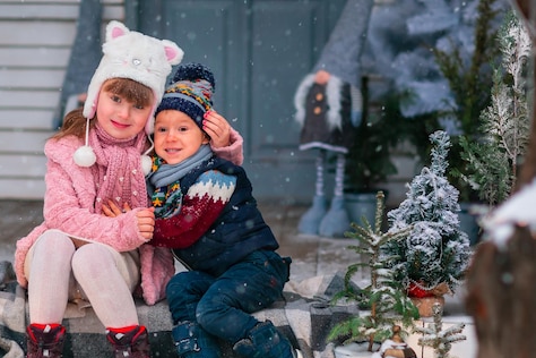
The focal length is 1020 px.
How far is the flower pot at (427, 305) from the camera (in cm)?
415.6
